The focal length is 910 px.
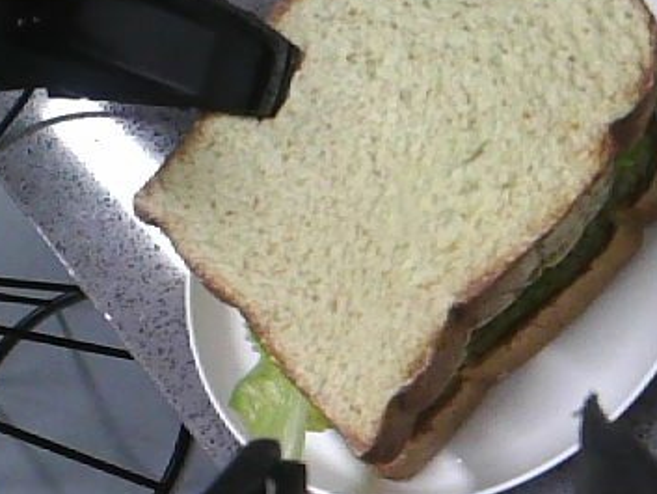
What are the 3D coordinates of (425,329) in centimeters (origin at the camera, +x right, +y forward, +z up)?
(2.5, 23.1, -2.1)

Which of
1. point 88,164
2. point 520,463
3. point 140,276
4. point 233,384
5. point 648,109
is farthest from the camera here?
point 88,164

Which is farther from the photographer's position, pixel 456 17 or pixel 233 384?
pixel 233 384

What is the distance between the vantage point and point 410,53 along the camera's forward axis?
249mm

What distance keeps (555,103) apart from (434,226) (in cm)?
4.4

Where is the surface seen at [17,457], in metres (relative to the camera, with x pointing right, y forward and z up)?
(-0.433, 1.343, -0.295)

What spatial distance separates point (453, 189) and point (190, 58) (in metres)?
0.083

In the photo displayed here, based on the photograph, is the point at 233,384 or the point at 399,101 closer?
the point at 399,101

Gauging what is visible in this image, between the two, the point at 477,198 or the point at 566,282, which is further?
the point at 566,282

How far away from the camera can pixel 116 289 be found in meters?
0.377

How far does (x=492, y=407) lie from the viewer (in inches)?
10.84

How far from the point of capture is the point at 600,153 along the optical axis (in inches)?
8.82

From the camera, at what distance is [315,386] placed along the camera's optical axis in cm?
24.3

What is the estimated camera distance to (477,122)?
0.238 m

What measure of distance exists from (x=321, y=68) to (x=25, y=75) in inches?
3.35

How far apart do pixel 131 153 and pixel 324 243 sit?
0.182m

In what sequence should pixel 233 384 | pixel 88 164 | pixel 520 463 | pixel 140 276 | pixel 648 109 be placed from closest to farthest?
pixel 648 109 < pixel 520 463 < pixel 233 384 < pixel 140 276 < pixel 88 164

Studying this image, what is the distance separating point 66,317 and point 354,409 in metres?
1.224

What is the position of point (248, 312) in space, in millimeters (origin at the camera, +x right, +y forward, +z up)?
(-22, 255, -18)

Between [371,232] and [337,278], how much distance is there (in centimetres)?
1.5

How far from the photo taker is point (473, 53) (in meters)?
0.243

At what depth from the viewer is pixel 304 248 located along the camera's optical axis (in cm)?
25.0

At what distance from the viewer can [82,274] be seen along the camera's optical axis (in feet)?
1.276
